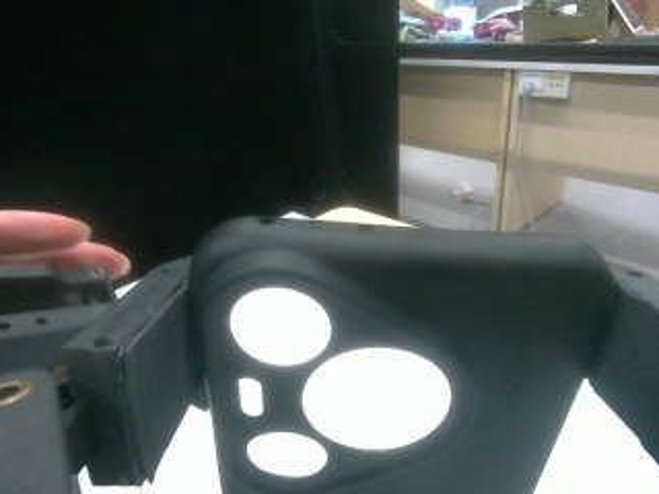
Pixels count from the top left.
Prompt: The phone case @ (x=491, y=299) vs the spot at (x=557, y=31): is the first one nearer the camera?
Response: yes

